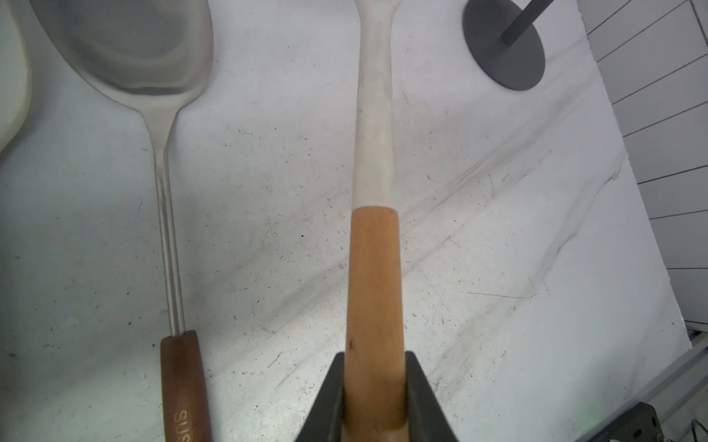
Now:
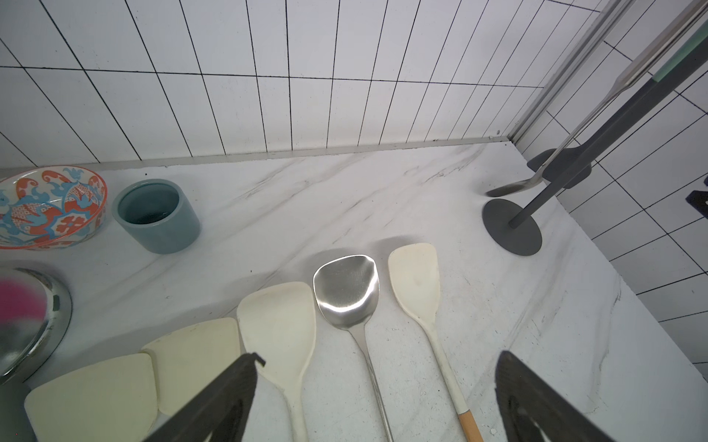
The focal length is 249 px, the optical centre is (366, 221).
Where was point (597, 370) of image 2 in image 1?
[553, 253]
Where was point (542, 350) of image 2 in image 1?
[488, 215]
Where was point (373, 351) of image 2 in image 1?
[189, 155]
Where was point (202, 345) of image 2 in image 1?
out of view
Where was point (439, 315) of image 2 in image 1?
[338, 133]
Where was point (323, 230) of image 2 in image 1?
out of view
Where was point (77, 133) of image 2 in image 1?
out of view
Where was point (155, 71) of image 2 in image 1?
out of view
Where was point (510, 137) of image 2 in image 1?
out of view
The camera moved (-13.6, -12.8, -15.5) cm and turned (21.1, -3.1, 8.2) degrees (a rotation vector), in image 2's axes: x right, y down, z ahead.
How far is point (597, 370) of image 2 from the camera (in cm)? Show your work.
Same point in image 1: (553, 253)
Lens distortion: small, but non-square pixels can throw off triangulation
Estimated depth ≈ 41.7 cm
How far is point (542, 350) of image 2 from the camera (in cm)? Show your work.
Same point in image 1: (488, 215)
Lens distortion: small, but non-square pixels can throw off triangulation
Estimated depth ≈ 41.2 cm
